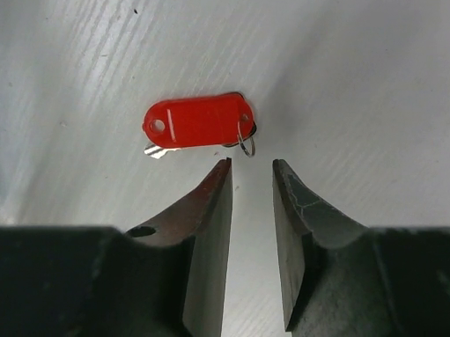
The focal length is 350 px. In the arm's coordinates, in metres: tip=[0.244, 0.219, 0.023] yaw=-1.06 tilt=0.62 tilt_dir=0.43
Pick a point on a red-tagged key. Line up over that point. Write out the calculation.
Red-tagged key: pixel (220, 119)
Where the gripper would land: (251, 154)
Error right in the image ≈ -0.015 m
Error up in the image ≈ 0.019 m
Image right, in the arm's axes = (cos(yaw), sin(yaw)) = (cos(-1.06), sin(-1.06)) = (0.489, -0.872)
Image up, in the arm's axes = (-sin(yaw), cos(yaw)) = (0.872, 0.489)
Move = error right × image right + error up × image up = -0.015 × (0.489, -0.872) + 0.019 × (0.872, 0.489) = (0.009, 0.022) m
Goal = tip + move = (0.244, 0.219) + (0.009, 0.022) = (0.253, 0.241) m
Length of the move = √(0.009² + 0.022²) = 0.024 m
Lined up before the move (within 0.02 m)? 0.024 ≥ 0.02, so no
